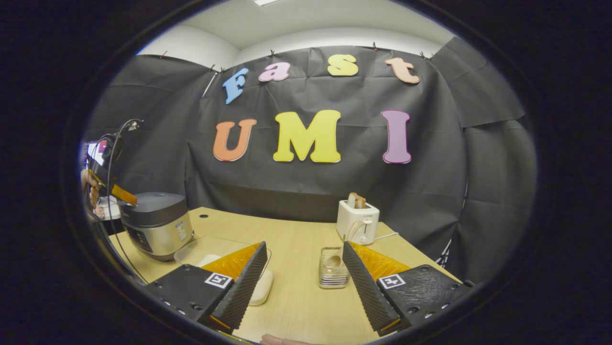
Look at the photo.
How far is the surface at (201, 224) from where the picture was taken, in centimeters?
roughly 65.4 centimeters

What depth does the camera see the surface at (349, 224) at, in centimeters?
roughly 53.4 centimeters

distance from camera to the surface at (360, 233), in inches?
roughly 20.5 inches

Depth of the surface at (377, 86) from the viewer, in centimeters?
roughly 65.0 centimeters

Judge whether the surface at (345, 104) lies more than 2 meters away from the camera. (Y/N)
N

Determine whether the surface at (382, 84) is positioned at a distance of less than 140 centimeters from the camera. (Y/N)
Y

